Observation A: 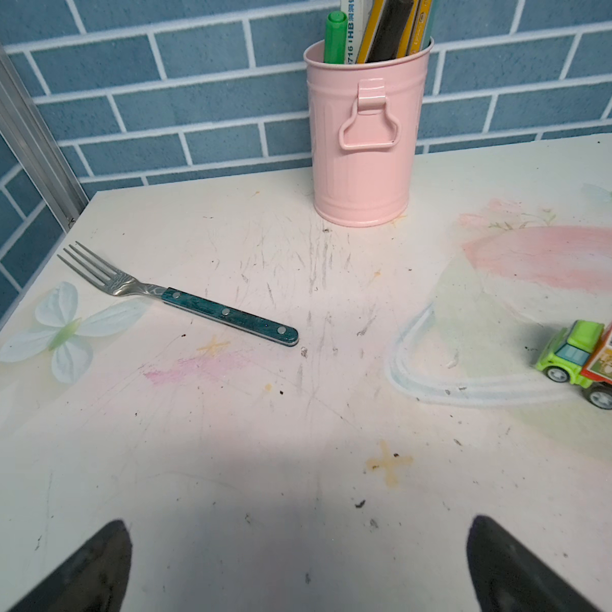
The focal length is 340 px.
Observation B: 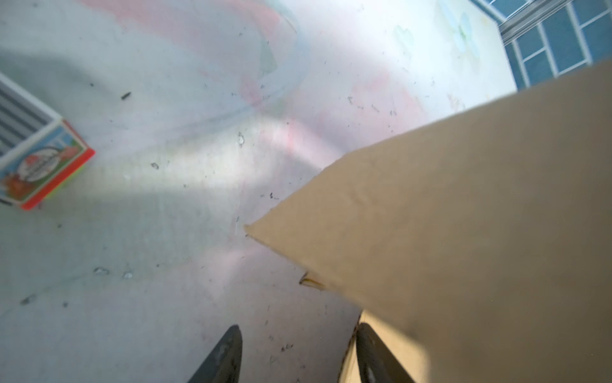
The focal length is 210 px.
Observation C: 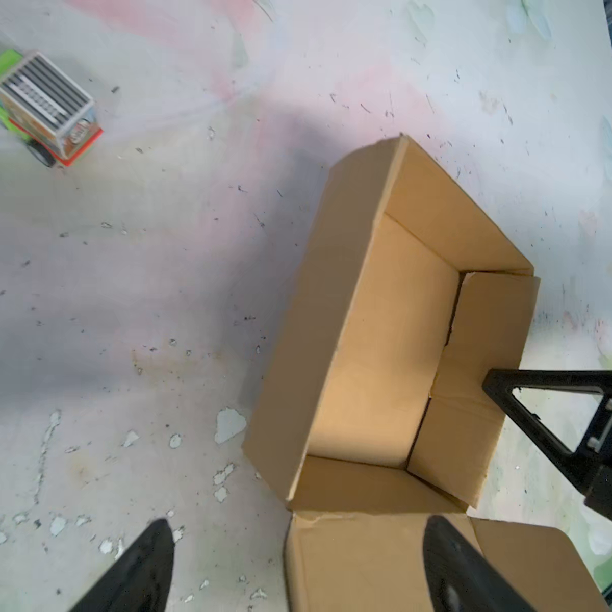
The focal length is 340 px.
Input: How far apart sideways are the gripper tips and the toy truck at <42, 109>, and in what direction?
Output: 11.1 centimetres to the left
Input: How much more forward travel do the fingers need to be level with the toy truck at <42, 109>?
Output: 12.0 centimetres
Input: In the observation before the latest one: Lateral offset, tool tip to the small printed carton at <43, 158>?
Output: 7.7 centimetres to the left
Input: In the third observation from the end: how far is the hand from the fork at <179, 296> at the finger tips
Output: 21.7 centimetres
